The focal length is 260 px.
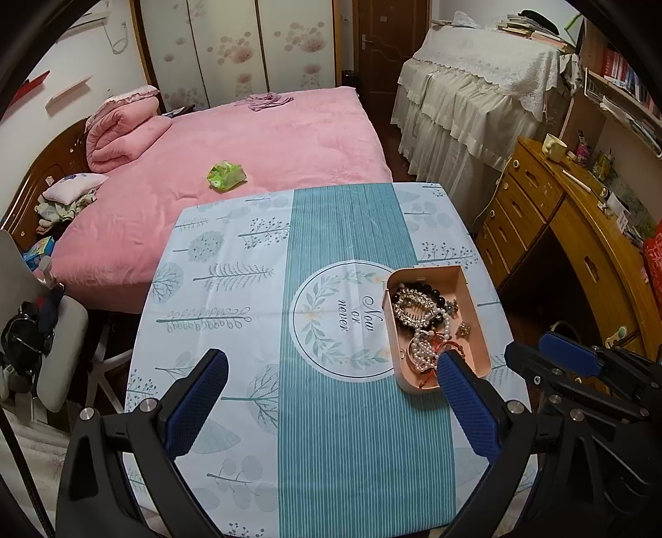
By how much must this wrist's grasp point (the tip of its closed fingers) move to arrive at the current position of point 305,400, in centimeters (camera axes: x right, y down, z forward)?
(-3.1, 12.4, 18.1)

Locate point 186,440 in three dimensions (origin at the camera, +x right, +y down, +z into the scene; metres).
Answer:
(-0.052, 0.058, 0.068)

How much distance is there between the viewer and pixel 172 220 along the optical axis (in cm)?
75.5

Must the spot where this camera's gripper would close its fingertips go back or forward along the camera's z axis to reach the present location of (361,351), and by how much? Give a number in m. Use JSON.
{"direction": "forward", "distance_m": 0.217}

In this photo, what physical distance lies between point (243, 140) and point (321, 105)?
22.94 inches

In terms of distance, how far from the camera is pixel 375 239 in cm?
46.6

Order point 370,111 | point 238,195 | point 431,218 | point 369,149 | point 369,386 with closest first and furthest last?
point 369,386, point 431,218, point 238,195, point 369,149, point 370,111

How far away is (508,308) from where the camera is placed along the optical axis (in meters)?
1.077

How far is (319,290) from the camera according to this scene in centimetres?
40.9

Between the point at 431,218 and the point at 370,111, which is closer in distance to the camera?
the point at 431,218

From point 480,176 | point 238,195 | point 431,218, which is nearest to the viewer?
point 431,218

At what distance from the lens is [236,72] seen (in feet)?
6.056

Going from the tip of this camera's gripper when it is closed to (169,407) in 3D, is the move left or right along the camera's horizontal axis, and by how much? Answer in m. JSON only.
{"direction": "left", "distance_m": 0.055}

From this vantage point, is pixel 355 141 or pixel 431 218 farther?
pixel 355 141

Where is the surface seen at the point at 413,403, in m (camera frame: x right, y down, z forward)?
(0.113, 0.164, 0.300)

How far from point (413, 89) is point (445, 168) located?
31.42 inches

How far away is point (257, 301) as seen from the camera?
0.402 metres

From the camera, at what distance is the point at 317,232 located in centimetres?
48.2

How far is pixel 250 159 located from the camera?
92.2 centimetres

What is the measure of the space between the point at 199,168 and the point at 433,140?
1290 mm

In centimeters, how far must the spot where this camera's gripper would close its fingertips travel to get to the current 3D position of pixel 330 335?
23.8

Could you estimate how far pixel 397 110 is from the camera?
1922mm

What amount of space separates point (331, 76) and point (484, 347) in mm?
2748

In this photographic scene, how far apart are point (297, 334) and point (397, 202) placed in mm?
355

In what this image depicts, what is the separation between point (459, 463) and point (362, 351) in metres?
0.220

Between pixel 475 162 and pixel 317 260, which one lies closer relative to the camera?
pixel 317 260

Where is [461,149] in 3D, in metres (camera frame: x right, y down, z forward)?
(0.657, -0.656, 1.027)
